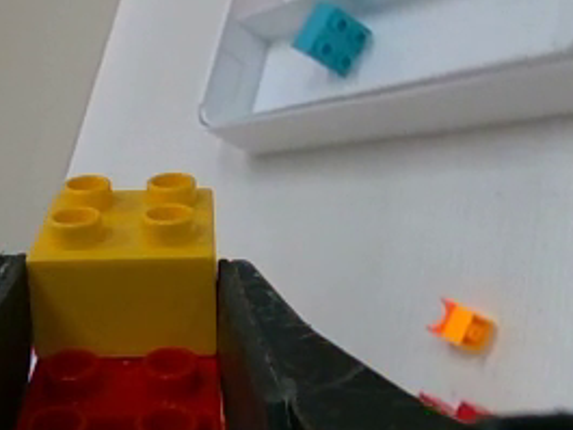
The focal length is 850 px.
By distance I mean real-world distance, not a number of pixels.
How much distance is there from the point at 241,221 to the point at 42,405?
0.411 meters

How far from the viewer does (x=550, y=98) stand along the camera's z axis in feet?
1.258

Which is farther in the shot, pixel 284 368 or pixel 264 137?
pixel 264 137

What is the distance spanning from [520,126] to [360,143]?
0.325 ft

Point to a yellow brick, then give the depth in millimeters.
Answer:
[124,238], 141 millimeters

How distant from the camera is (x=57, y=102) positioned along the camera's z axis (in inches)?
28.69

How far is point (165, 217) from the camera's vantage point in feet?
0.482

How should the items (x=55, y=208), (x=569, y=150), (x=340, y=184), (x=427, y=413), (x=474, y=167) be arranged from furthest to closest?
(x=340, y=184), (x=474, y=167), (x=569, y=150), (x=55, y=208), (x=427, y=413)

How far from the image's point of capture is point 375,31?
1.632 feet

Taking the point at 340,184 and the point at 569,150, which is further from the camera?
the point at 340,184

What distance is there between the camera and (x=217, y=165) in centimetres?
57.4

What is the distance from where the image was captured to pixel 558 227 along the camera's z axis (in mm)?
380

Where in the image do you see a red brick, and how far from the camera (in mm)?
(115, 422), 118 mm

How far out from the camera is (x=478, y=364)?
0.384 metres

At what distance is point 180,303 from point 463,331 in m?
0.260

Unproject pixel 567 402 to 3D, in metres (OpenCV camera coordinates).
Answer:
(0.107, 0.073, 0.351)

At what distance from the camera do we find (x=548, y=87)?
14.76 inches

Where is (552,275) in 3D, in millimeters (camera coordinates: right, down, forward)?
(109, 25, 374)

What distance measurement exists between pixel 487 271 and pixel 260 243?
0.516ft
